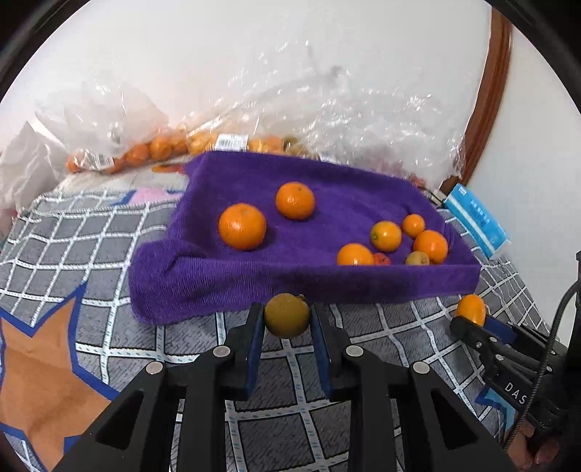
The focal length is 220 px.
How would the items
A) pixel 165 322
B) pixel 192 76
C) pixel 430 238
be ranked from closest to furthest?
1. pixel 165 322
2. pixel 430 238
3. pixel 192 76

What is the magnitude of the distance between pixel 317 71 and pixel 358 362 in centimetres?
42.2

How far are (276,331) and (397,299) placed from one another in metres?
0.123

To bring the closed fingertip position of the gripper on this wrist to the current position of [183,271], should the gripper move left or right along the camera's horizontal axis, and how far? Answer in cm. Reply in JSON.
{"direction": "left", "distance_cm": 5.9}

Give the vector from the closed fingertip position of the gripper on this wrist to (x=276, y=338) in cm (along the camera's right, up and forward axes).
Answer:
(-0.6, -2.2, 0.7)

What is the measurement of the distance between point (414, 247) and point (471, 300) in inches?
3.69

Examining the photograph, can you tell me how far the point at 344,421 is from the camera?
101 mm

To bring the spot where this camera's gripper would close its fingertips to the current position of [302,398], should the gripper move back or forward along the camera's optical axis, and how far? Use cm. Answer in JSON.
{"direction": "back", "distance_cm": 2.0}

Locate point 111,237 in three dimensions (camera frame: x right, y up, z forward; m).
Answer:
(-0.167, 0.014, 0.165)

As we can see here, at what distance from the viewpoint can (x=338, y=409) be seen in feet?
0.352

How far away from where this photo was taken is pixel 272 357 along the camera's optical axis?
0.417 ft

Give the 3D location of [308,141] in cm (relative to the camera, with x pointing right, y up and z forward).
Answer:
(3.5, 18.0, 33.1)

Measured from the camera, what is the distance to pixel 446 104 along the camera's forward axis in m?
0.379

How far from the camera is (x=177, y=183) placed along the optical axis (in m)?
0.254

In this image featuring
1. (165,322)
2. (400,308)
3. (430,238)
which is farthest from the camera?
(430,238)

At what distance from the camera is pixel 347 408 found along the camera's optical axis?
0.355 feet

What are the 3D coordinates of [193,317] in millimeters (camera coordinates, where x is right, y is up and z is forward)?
(-61, -43, 133)

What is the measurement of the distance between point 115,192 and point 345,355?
298 mm

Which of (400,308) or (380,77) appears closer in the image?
(400,308)

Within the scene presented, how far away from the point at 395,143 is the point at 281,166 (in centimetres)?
19.8

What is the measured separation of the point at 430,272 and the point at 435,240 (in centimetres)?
5.6

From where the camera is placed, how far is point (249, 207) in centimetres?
18.1

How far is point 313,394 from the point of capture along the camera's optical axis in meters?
0.113

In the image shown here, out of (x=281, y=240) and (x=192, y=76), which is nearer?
(x=281, y=240)

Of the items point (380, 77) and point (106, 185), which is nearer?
point (106, 185)

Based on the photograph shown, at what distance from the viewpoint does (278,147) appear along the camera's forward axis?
33.6 centimetres

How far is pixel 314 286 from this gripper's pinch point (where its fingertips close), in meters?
0.028
